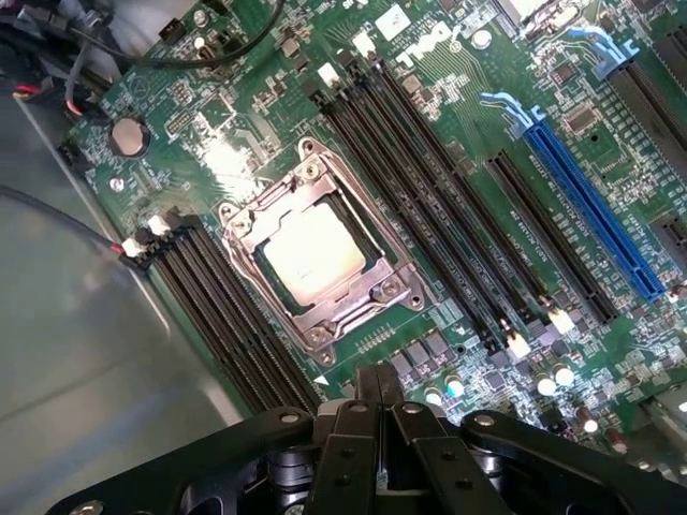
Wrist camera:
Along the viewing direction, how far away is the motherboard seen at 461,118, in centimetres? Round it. 20 centimeters
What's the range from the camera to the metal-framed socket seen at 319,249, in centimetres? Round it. 21 centimeters
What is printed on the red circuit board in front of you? The circuit board is green, not red.
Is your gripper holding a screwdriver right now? No, it isn't.
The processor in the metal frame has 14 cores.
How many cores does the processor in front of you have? The processor has 14 cores.
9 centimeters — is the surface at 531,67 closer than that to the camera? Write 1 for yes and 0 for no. 0
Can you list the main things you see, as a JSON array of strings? ["circuit board", "processor in a metal frame", "black memory slots", "blue expansion slot", "round coin battery", "cables", "black gripper"]
